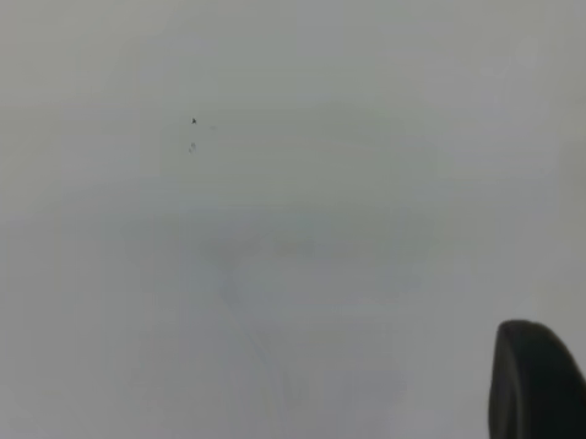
What distance is the table at (x=273, y=207) from the camera at? In cm, please.
~52.9 cm
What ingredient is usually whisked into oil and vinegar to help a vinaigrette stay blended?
Mustard
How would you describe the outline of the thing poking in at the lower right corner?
Rounded at the top
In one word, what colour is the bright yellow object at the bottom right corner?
Black
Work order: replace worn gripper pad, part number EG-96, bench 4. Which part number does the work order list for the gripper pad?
EG-96
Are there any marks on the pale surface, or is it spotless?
It has a few tiny dark specks and some faint smudges.
